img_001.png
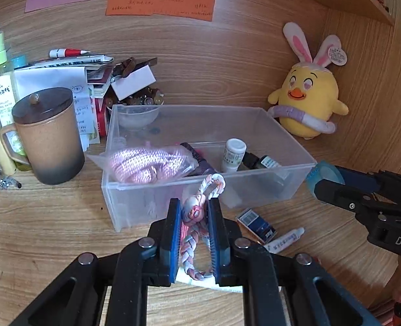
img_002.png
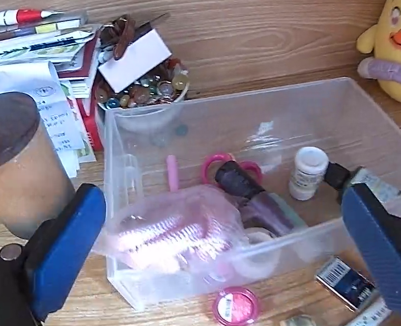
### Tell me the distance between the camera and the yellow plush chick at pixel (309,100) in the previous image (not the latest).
around 362 millimetres

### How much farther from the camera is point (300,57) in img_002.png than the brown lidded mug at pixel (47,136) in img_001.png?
245 millimetres

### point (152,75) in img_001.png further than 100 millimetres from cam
yep

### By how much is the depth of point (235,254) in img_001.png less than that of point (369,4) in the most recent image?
304 millimetres

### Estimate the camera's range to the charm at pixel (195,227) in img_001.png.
around 122 millimetres

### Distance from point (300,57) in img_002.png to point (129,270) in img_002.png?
around 382 millimetres

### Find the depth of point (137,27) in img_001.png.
around 298 millimetres

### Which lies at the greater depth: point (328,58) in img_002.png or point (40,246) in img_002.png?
point (328,58) in img_002.png

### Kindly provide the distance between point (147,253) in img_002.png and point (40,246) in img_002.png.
around 85 millimetres

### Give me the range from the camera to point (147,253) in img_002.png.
around 160 millimetres

